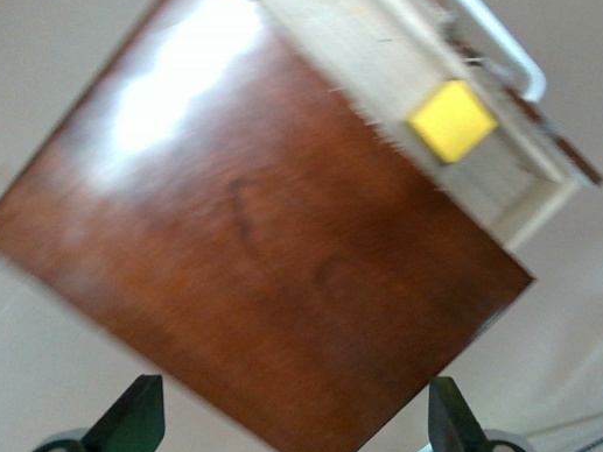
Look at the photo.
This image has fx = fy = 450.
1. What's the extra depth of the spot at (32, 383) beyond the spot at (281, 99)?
0.289 m
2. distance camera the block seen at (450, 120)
0.377 m
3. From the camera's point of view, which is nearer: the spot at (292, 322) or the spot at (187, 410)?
The spot at (292, 322)
